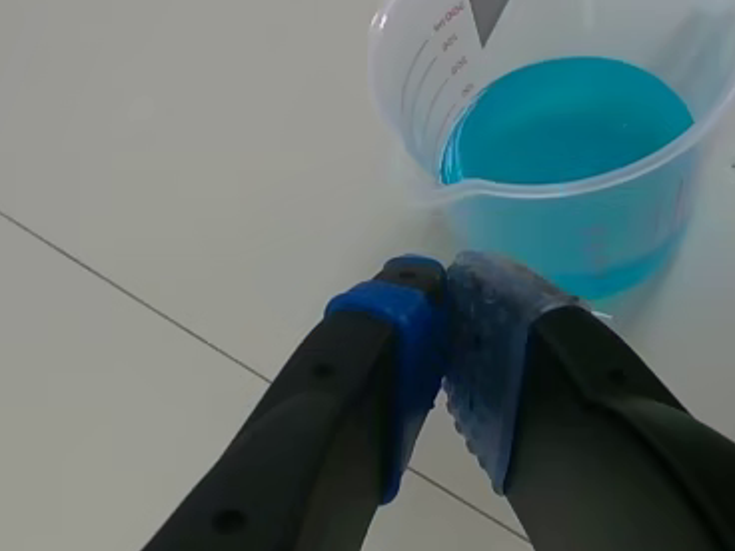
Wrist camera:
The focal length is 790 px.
[request] what is distance of the spot at pixel (x=316, y=126) to the camera
Give it in cm. No need to be exact.
[reply] Roughly 32 cm.
[request] Give me the difference in range between the spot at pixel (x=118, y=460) and the spot at pixel (x=378, y=338), the first being farther. Give it in cm. No need to be exact.
[reply] Roughly 18 cm.
[request] Which is at less depth: the spot at pixel (x=598, y=38) or the spot at pixel (x=352, y=422)?
[reply] The spot at pixel (x=352, y=422).
[request] For this photo, is the spot at pixel (x=714, y=378) or the spot at pixel (x=200, y=8) closer to the camera?
[reply] The spot at pixel (x=714, y=378).
[request] What distance separates the spot at pixel (x=714, y=378) from the spot at pixel (x=118, y=460), in cm? No need to be exact.
[reply] Roughly 20 cm.
